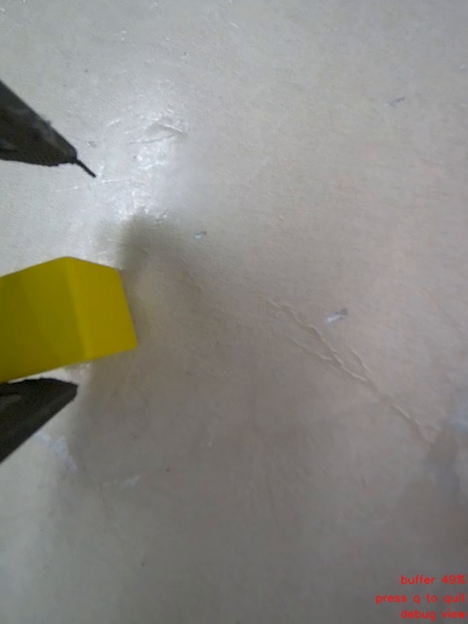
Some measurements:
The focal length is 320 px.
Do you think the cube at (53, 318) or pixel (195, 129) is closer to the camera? The cube at (53, 318).
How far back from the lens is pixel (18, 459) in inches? 5.0in.
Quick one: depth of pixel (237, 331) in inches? 4.5in.
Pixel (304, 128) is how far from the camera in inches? 4.3in.
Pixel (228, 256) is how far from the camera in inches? 4.5in.
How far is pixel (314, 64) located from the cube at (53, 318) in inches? 4.7in.
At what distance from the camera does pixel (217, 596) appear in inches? 4.5in.
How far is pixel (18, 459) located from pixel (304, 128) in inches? 6.1in.
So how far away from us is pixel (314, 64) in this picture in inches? 4.3in.
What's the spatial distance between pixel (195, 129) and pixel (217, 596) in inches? 6.3in.
